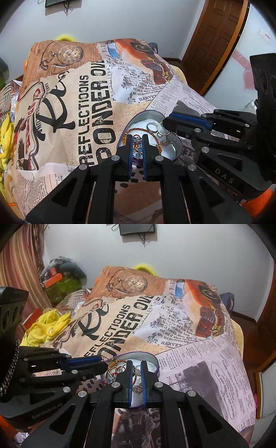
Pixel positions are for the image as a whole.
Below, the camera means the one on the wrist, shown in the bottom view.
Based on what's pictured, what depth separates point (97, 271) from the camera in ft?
4.12

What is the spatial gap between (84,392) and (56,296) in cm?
170.1

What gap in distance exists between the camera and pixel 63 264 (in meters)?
0.97

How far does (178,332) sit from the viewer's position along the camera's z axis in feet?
0.82

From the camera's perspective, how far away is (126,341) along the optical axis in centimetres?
22.5

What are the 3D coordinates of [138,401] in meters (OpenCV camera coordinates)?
(0.005, 0.088, 0.127)

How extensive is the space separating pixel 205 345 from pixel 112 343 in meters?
0.21

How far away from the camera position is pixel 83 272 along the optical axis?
125.4 centimetres

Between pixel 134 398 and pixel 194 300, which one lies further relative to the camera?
pixel 194 300

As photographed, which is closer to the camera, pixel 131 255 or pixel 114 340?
pixel 114 340

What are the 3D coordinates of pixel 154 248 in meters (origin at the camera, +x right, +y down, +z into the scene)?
(0.230, -1.016, 0.876)

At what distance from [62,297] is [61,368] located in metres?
1.52

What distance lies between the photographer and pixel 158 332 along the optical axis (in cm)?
23.9

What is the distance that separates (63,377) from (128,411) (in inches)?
4.45

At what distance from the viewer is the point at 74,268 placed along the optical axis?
1.09 m

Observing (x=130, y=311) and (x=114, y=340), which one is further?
(x=130, y=311)

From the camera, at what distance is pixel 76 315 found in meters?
0.50

